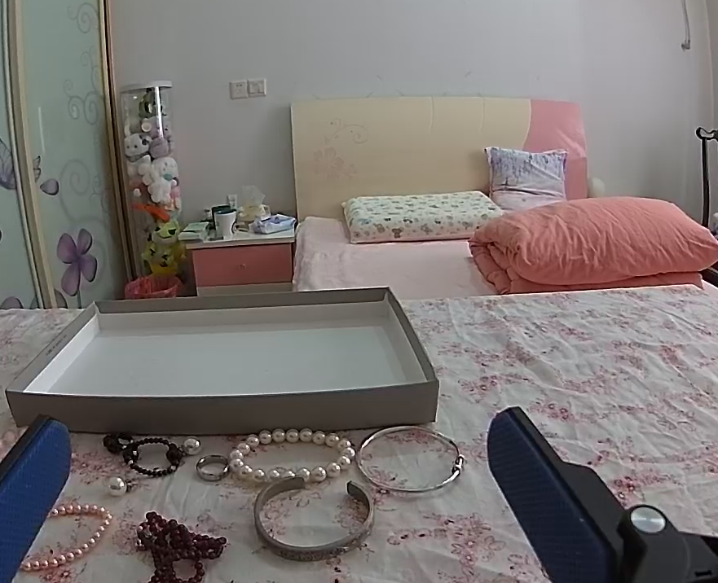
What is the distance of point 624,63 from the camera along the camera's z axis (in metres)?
2.318

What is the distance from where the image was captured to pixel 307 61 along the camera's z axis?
2.201 meters

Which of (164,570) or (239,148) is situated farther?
(239,148)

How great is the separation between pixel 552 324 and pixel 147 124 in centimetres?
204.7

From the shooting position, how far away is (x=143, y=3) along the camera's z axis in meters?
2.008

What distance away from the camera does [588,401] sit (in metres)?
0.369

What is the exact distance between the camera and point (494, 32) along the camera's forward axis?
2.225 metres

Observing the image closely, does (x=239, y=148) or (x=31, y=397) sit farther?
(x=239, y=148)

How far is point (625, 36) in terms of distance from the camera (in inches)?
89.38

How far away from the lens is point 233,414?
0.331 m

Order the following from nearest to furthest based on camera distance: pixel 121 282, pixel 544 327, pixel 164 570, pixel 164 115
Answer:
pixel 164 570, pixel 544 327, pixel 164 115, pixel 121 282

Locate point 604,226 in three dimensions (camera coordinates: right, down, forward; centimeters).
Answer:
(68.9, -17.0, 127.6)

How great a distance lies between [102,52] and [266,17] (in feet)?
2.694

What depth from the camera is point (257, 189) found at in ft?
7.764

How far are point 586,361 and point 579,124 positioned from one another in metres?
2.310

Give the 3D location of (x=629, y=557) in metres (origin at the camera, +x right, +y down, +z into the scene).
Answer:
(0.045, 0.042, 0.063)

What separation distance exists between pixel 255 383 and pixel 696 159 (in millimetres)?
3183

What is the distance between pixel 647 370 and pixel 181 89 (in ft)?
7.671

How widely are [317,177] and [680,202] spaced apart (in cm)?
220.5

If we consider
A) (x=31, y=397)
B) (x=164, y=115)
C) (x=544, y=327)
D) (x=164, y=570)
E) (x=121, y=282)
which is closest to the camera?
(x=164, y=570)

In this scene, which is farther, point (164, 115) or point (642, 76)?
point (642, 76)

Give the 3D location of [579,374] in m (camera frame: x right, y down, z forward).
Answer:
(0.195, 0.073, 0.408)

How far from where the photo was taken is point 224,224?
2155mm
